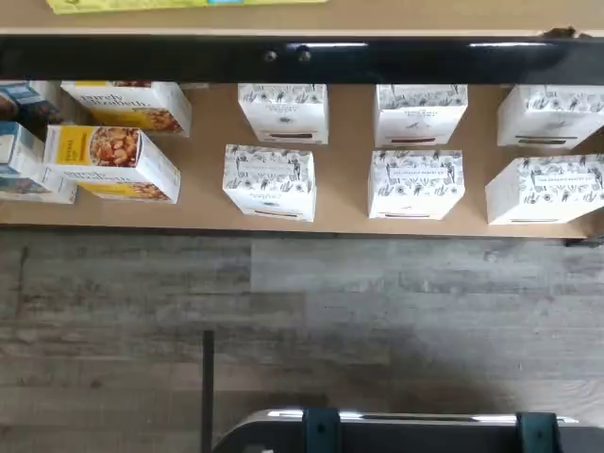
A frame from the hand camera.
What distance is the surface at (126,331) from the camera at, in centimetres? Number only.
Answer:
102.0
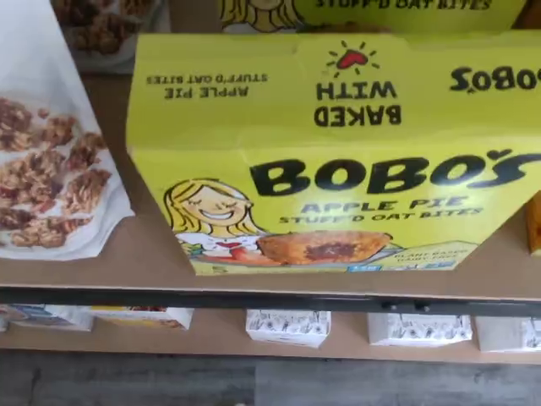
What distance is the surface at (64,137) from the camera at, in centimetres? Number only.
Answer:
23.0
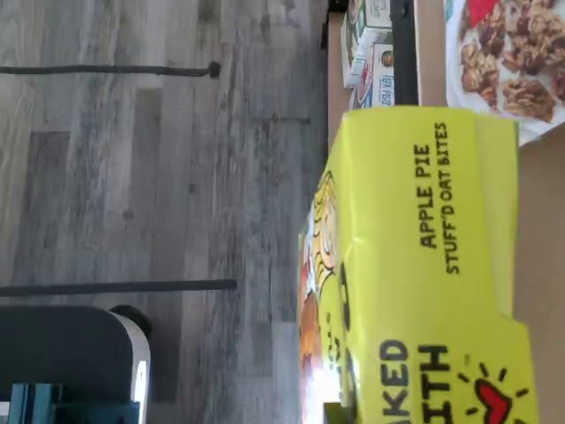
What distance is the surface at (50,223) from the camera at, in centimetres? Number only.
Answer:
105.4
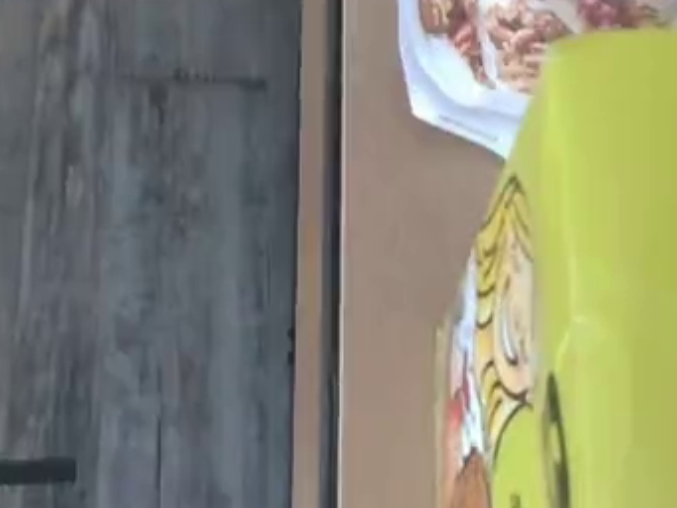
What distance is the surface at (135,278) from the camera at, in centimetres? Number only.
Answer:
103.9
